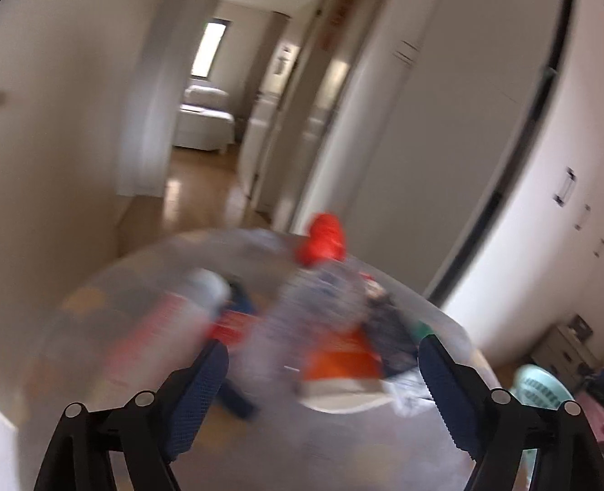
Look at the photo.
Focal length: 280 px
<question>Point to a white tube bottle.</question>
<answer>(175, 312)</answer>
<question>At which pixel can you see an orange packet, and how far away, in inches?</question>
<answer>(342, 363), 8.8 inches</answer>
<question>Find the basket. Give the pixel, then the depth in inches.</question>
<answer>(540, 389), 14.8 inches</answer>
